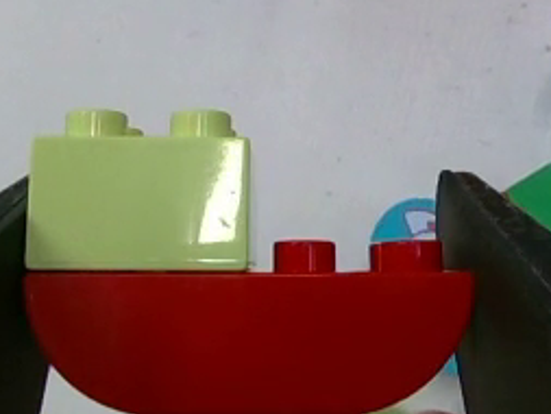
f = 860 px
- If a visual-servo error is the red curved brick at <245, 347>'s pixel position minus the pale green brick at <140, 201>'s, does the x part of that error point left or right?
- right
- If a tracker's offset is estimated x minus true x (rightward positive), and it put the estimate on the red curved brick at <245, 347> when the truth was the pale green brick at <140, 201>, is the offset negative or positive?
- positive
